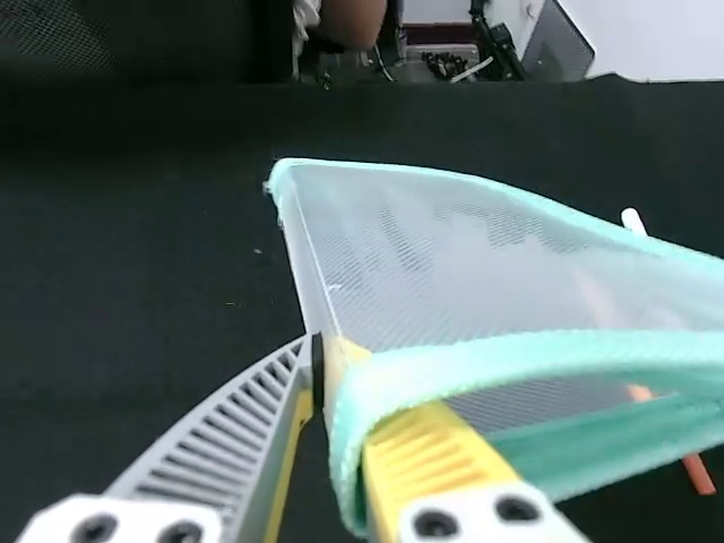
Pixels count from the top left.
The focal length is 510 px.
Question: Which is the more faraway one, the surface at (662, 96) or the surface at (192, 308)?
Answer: I'd go with the surface at (662, 96).

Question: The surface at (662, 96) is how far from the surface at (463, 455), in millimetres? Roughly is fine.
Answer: About 561 mm apart.

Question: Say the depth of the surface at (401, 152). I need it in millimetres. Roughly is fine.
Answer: That's 450 mm.

